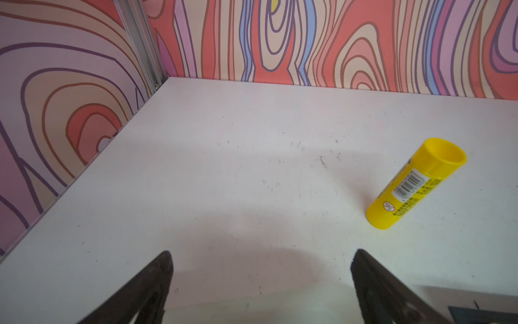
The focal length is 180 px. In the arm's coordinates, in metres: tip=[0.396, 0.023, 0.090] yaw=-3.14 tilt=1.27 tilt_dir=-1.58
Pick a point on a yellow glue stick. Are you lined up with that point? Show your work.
Yellow glue stick: pixel (439, 157)
Going straight down, the gripper lands at: (255, 298)
Gap right in the picture ≈ 0.128 m
Gap up in the picture ≈ 0.060 m
Picture right, in the arm's axes = (cos(yaw), sin(yaw)) = (cos(-3.14), sin(-3.14)) = (-1.000, -0.002)
Picture up, in the arm's axes = (-sin(yaw), cos(yaw)) = (0.002, -1.000)
Move = gap right × picture right + gap up × picture up = 0.128 × (-1.000, -0.002) + 0.060 × (0.002, -1.000) = (-0.128, -0.060) m
Goal = tip + move = (0.396, 0.023) + (-0.128, -0.060) = (0.268, -0.037) m
Length of the move = √((-0.128)² + (-0.060)²) = 0.141 m
Lined up (within 0.02 m)? 0.141 ≥ 0.02, so no
